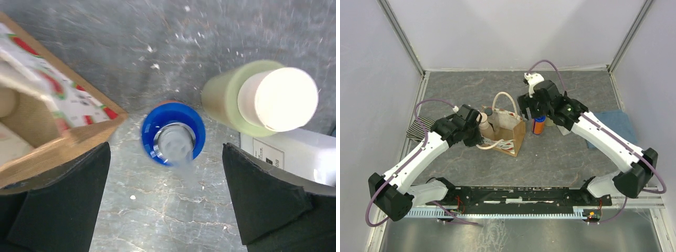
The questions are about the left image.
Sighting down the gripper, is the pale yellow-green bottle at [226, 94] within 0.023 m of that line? no
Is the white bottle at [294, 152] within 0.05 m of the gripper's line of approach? no
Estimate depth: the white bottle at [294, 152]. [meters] 0.176 m or so.
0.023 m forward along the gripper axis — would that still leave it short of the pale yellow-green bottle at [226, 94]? yes
